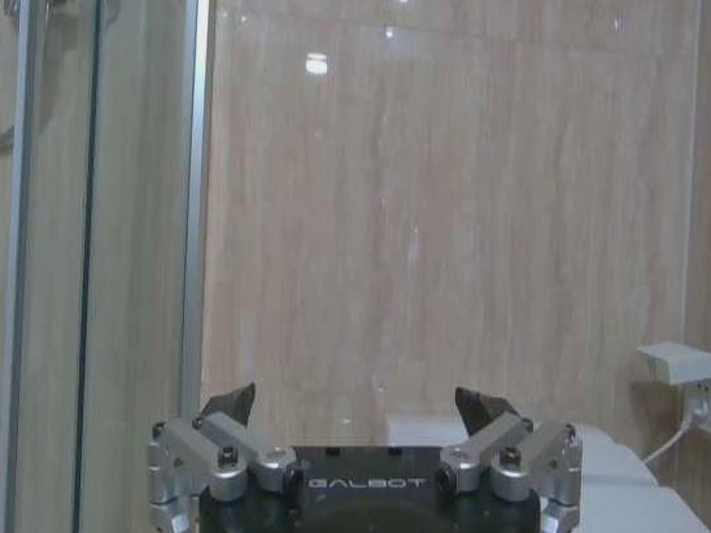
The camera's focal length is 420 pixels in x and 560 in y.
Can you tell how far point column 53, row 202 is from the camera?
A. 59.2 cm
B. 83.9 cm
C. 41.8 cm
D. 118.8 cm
C
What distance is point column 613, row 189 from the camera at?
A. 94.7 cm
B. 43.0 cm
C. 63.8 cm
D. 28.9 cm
A
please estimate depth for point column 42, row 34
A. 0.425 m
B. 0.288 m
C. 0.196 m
A
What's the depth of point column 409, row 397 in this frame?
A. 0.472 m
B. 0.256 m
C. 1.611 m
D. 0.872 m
D
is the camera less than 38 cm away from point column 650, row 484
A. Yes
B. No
B
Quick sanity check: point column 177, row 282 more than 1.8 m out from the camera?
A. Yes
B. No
B
